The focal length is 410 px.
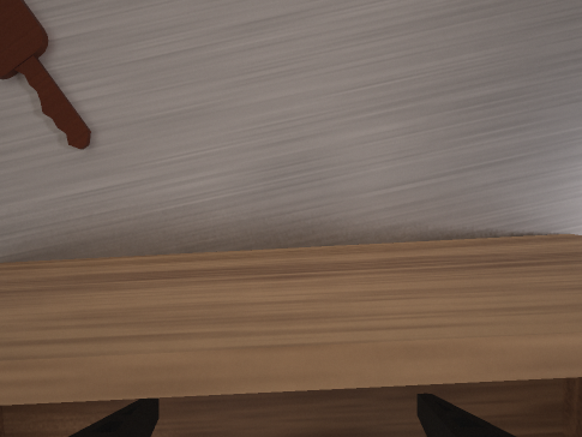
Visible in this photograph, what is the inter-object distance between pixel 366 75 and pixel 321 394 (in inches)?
3.86

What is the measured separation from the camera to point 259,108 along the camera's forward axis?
12.2 cm

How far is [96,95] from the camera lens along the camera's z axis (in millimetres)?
123

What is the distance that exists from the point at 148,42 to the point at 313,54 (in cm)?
5.0

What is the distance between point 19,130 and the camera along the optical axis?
0.124 metres

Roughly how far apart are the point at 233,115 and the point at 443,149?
0.064 metres

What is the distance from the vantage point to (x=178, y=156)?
124 millimetres

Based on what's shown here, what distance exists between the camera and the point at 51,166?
0.124 m

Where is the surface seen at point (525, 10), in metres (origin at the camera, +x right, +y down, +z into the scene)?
(0.069, -0.062, 0.119)

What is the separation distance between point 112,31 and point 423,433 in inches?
6.08

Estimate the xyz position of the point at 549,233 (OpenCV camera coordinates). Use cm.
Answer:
(7.9, 0.5, 12.4)

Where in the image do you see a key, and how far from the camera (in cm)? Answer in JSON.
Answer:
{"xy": [22, 55], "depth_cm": 11.9}

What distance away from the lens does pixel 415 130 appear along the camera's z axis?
0.401 feet

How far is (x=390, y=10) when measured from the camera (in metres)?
0.120

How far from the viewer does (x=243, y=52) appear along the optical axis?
0.121 meters
